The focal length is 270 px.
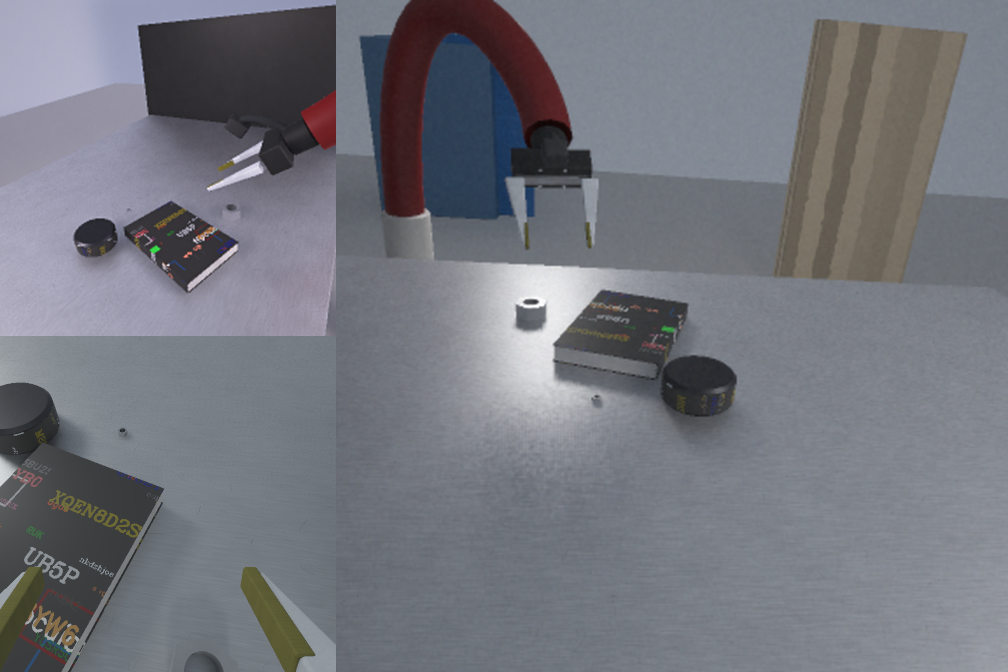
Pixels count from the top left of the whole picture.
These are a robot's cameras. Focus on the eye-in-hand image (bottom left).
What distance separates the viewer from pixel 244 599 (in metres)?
0.21

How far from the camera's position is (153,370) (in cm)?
37.9

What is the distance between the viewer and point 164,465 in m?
0.28

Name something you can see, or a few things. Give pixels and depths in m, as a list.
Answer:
- nut (122,432): 0.300 m
- book (8,537): 0.201 m
- can (15,418): 0.260 m

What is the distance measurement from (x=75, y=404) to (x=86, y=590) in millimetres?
244

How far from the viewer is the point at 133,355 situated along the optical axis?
1.307 feet

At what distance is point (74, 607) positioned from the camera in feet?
0.58

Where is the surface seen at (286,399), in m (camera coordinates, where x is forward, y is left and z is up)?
(0.355, -0.144, 0.129)

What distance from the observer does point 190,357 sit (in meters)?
0.40

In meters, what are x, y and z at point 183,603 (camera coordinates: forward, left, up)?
(0.206, -0.011, -0.077)

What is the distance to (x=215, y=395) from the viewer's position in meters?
0.35

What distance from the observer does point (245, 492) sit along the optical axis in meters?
0.27
